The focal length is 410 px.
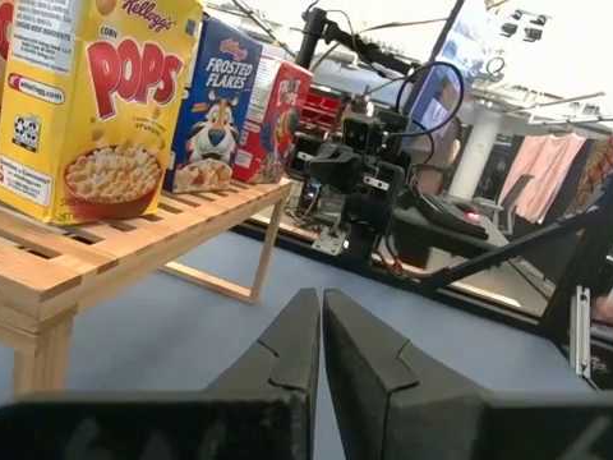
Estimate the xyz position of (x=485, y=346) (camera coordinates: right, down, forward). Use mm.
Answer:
(265, 174, 625)

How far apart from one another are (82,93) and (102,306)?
325 mm

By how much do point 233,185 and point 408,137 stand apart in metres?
0.397

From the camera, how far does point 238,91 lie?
31.5cm

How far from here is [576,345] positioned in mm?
660

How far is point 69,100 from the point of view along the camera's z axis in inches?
6.40

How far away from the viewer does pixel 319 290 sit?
2.100 feet

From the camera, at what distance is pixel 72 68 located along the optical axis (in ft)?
0.522

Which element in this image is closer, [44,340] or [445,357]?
[44,340]

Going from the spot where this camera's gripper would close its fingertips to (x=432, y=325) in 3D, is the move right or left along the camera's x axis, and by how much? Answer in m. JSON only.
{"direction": "right", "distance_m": 0.188}

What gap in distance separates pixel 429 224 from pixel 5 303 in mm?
1100

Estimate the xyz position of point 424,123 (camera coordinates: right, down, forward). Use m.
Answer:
(0.326, -0.296, 1.169)

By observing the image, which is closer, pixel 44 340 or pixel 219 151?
pixel 44 340

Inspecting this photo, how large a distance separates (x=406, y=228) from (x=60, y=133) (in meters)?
1.047

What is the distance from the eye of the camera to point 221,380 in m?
0.061

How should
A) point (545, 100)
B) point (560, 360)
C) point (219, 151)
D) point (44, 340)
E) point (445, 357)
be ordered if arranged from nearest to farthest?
point (44, 340) → point (219, 151) → point (445, 357) → point (560, 360) → point (545, 100)

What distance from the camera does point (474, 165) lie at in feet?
17.441

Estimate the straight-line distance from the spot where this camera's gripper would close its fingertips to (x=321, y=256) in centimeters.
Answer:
66.9

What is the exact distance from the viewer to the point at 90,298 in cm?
16.1

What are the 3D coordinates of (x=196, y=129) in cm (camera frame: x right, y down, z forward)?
(-7.8, -7.0, 28.7)

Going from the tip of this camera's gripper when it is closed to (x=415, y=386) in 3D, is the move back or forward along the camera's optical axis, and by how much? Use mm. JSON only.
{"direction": "back", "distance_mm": 50}

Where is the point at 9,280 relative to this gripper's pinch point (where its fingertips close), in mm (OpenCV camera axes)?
(-105, -3, 24)

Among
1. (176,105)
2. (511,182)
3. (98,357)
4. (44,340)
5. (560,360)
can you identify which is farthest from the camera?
(511,182)

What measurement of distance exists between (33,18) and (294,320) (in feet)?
0.549

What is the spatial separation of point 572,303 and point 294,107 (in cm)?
58.3

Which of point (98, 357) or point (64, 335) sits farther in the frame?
point (98, 357)

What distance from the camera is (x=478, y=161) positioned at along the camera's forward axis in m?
5.295
